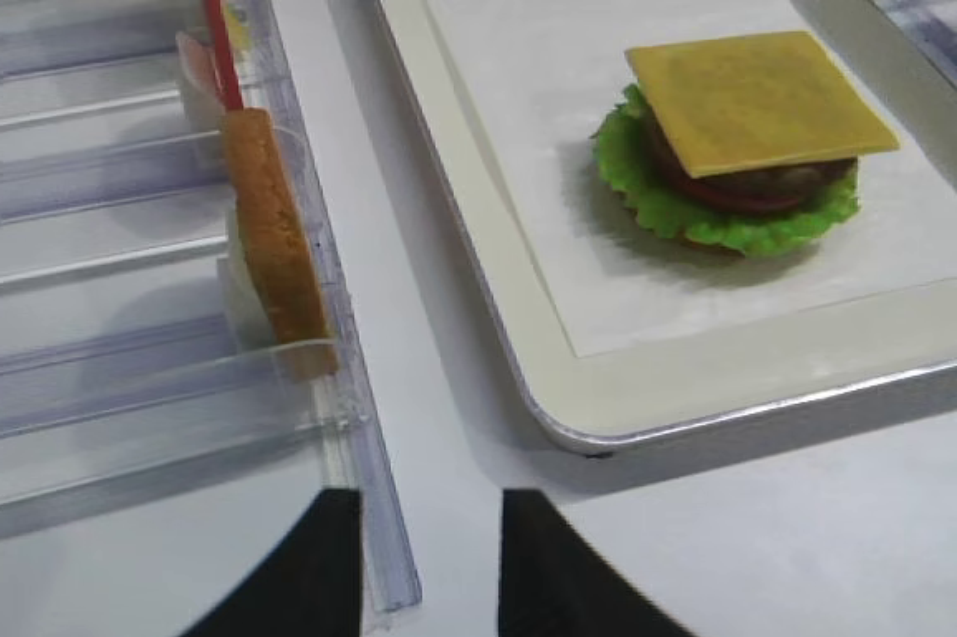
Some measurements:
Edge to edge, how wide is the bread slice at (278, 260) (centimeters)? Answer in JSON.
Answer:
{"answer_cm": 1.9}
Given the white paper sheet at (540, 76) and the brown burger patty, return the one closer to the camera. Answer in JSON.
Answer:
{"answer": "brown burger patty"}
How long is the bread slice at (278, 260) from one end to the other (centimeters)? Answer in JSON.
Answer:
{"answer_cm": 8.4}
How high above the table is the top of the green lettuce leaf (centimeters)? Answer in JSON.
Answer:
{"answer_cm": 2.4}
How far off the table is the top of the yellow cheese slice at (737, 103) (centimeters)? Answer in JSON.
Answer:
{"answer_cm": 5.0}
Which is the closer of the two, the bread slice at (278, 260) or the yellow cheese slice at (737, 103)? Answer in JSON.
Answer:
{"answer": "bread slice"}
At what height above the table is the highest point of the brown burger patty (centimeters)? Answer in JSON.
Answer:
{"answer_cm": 4.3}
